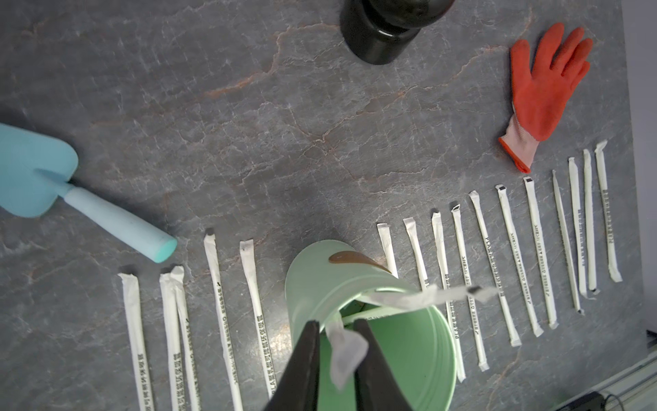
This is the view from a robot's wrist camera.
[INFO] remaining stroke from the gripper tips to the light-blue tool handle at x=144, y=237 (m): 0.117
[INFO] axial distance tip to the black vase (m): 0.230
[INFO] range to the white straw at x=247, y=256 from gripper tips (m): 0.192
